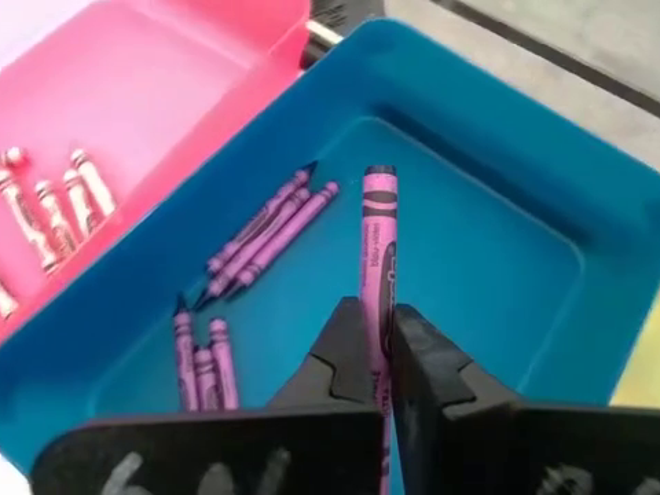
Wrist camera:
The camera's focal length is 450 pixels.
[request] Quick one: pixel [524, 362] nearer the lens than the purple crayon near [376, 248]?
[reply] Nope.
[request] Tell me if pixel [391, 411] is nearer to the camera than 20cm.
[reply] Yep.
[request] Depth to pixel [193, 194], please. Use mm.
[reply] It's 217mm away.
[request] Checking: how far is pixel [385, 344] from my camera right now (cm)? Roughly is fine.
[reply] 9cm or so.
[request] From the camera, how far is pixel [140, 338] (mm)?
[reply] The depth is 234mm.
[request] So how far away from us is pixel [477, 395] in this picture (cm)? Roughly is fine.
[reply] 6cm from the camera.
